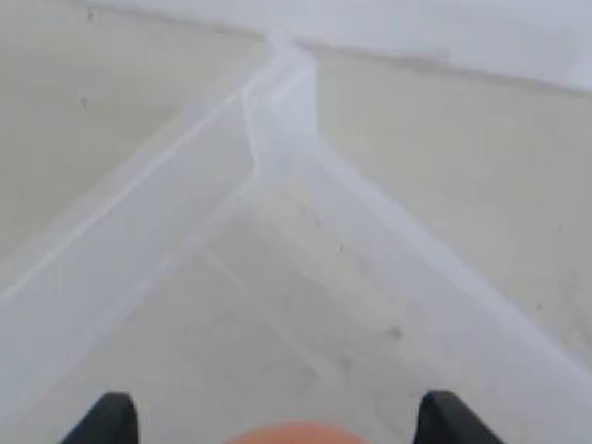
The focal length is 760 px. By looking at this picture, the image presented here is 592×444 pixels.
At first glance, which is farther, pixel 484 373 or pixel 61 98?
pixel 61 98

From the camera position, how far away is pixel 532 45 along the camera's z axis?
308mm

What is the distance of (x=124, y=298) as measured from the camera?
307 mm

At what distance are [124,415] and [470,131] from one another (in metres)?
0.245

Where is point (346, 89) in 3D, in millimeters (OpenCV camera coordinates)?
(22, -57, 333)

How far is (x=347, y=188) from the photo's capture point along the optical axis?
1.044 feet

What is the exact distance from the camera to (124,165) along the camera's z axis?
329mm

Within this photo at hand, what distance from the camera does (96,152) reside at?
33.2 centimetres

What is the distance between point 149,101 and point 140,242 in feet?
0.214

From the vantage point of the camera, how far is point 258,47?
0.340 meters

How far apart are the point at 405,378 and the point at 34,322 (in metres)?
0.149

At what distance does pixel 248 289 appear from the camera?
1.000 ft

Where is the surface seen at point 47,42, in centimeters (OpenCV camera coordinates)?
(-11.3, -8.1, 35.0)

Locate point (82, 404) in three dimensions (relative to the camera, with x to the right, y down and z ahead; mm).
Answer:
(-82, 70, 291)

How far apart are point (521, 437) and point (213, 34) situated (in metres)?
0.210

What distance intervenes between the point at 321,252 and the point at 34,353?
12.1cm

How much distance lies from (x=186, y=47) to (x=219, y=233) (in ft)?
0.290

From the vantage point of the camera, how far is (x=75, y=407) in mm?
290

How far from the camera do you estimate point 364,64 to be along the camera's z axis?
33.6 centimetres
